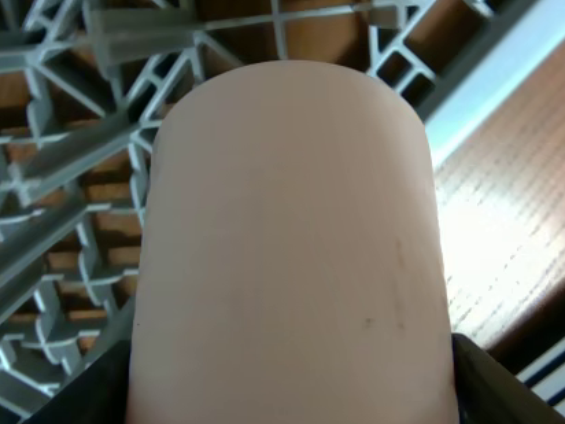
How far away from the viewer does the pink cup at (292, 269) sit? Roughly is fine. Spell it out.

three inches

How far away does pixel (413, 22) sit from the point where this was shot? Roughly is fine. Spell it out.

seven inches

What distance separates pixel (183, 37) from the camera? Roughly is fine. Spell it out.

seven inches

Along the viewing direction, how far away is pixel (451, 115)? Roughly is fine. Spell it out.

seven inches

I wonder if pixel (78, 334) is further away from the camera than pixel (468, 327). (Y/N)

Y

